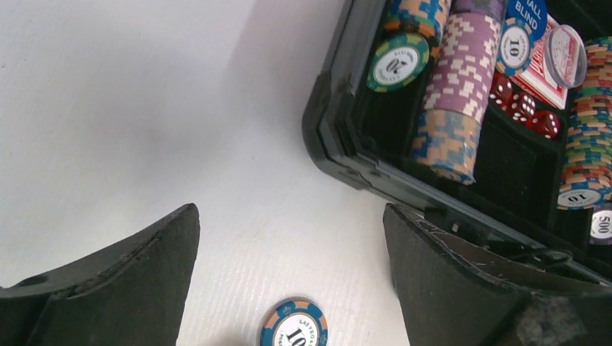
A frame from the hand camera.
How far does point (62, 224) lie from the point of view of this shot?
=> 5.9 inches
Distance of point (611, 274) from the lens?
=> 10.8 inches
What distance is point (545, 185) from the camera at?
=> 11.0 inches
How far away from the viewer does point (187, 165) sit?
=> 7.0 inches
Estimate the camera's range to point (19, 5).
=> 5.8 inches
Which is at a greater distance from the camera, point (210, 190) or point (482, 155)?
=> point (482, 155)
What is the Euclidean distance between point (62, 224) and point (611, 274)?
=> 14.2 inches
